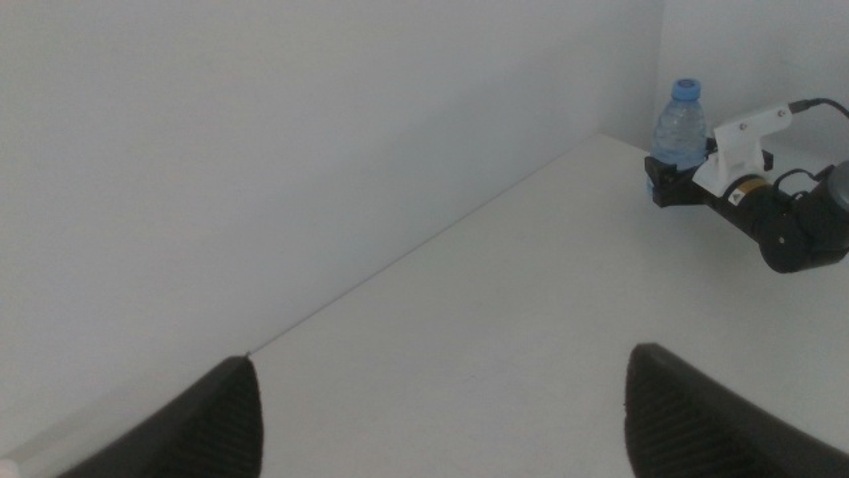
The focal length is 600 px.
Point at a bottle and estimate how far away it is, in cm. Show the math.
Position in the image: (679, 132)
Opposite edges: (678, 80), (678, 170)
Apparent span = 170 - 80 = 90 px
True span ≈ 11.2 cm
Depth = focal length * true span / apparent span = 600 * 11.2 / 90 = 74.7 cm
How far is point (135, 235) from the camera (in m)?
0.569
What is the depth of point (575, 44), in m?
0.828
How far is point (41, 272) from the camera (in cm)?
53.0
